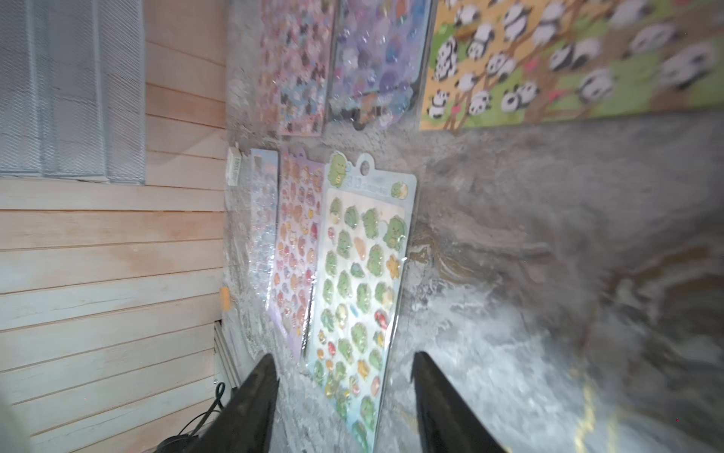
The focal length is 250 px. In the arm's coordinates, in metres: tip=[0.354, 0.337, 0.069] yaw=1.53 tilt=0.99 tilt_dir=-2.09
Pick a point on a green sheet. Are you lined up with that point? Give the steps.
Green sheet: pixel (360, 274)
Going straight down, the gripper lands at: (445, 323)
Gap right in the image ≈ -0.068 m
Gap up in the image ≈ 0.010 m
Image right, in the arm's axes = (cos(yaw), sin(yaw)) = (cos(1.53), sin(1.53)) = (0.041, 0.999)
Image up, in the arm's axes = (-sin(yaw), cos(yaw)) = (-0.999, 0.041)
Move = gap right * image right + gap up * image up = -0.068 * (0.041, 0.999) + 0.010 * (-0.999, 0.041) = (-0.013, -0.068) m
Goal = tip + move = (0.354, 0.337) + (-0.013, -0.068) = (0.341, 0.269) m
Length of the move = sqrt((-0.013)^2 + (-0.068)^2) = 0.069 m
Lined up (within 0.02 m)? 0.069 >= 0.02, so no
